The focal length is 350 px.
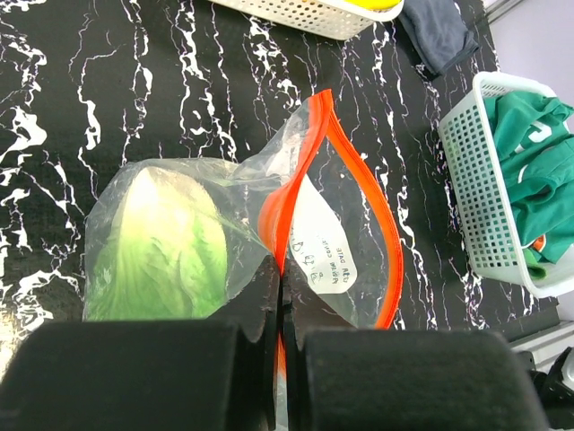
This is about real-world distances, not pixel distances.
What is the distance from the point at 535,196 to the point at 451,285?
7.22 inches

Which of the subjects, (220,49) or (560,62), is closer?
(220,49)

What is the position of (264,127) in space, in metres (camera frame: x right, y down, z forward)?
(-0.031, -0.117, 0.447)

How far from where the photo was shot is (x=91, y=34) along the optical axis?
1.201 ft

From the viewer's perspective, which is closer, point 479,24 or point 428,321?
point 428,321

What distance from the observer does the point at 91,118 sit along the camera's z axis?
0.35 m

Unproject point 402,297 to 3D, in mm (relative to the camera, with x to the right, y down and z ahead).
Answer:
(163, 113, 500)

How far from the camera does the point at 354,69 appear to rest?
1.808ft

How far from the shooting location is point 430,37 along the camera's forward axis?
63.2 cm

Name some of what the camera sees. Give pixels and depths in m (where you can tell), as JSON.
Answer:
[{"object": "white lattice basket", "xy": [474, 179], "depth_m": 0.546}, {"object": "white label", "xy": [321, 256]}, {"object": "lettuce", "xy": [161, 242]}]

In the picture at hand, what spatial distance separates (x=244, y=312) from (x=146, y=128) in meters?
0.34

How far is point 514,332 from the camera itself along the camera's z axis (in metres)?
0.62

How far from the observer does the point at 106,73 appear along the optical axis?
366 mm

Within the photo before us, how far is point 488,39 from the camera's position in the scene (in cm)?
78.7

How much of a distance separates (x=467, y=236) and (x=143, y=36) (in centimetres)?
55.6

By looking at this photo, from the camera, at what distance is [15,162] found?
311 mm

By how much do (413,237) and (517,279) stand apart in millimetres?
155

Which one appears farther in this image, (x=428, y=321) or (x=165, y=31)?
(x=428, y=321)
